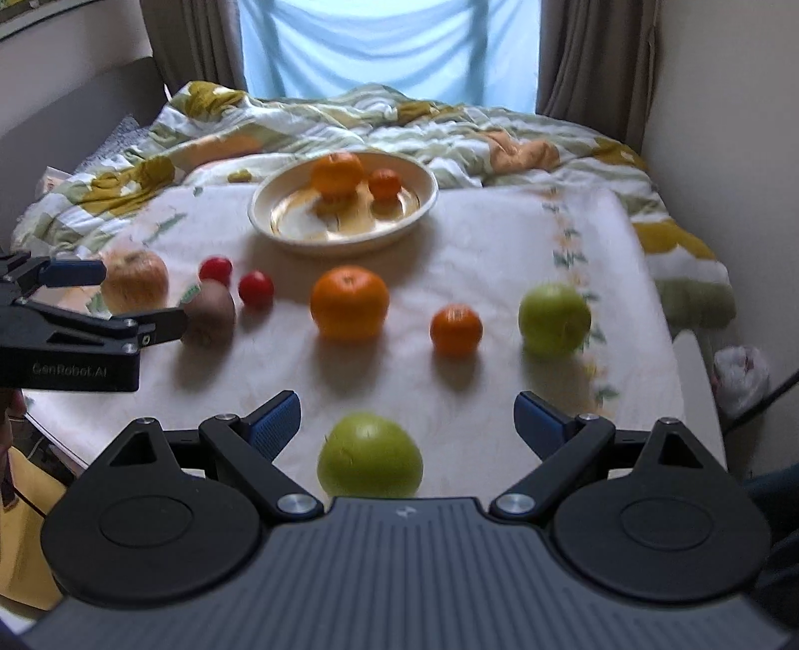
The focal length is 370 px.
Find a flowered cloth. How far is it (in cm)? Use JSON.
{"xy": [490, 240], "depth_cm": 35.2}
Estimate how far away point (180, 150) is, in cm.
87.6
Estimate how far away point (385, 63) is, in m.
1.322
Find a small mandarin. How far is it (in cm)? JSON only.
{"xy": [456, 329], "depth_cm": 24.6}
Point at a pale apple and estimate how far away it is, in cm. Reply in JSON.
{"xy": [135, 280], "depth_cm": 25.4}
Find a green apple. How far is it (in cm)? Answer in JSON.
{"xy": [555, 319], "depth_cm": 23.0}
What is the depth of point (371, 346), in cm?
26.9
